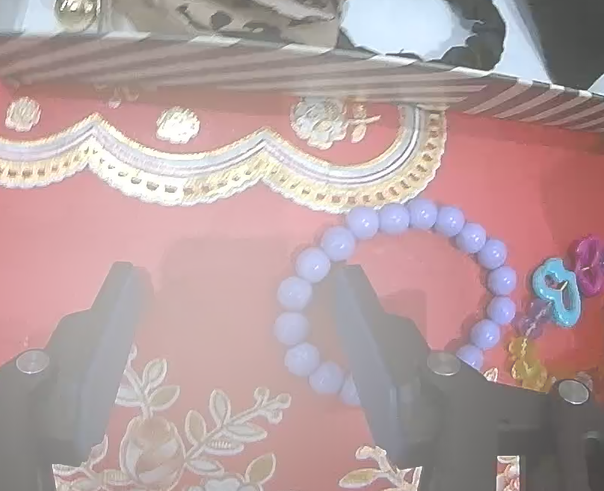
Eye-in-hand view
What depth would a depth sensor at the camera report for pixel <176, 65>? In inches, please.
4.2 inches

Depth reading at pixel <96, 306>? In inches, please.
3.8 inches

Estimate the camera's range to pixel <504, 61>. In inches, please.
5.5 inches

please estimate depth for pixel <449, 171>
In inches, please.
5.5 inches

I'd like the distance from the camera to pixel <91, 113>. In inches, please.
4.9 inches

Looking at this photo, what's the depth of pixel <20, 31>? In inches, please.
3.4 inches

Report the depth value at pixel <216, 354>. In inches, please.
5.1 inches

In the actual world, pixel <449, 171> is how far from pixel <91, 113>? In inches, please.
4.4 inches

